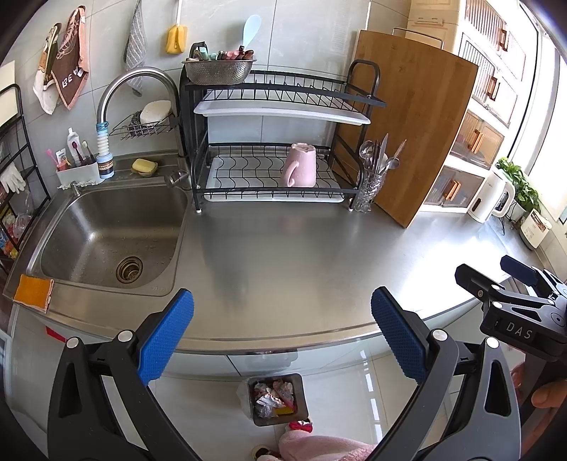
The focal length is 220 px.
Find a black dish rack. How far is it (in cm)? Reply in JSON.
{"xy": [267, 145], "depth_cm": 65.6}
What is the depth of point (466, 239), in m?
0.574
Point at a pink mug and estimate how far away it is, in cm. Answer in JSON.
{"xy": [300, 165], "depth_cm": 51.1}
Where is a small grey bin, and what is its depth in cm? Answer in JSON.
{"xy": [277, 400], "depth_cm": 63.9}
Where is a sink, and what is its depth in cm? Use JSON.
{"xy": [106, 234], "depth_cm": 65.6}
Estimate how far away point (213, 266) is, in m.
0.413
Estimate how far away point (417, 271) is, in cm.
45.6
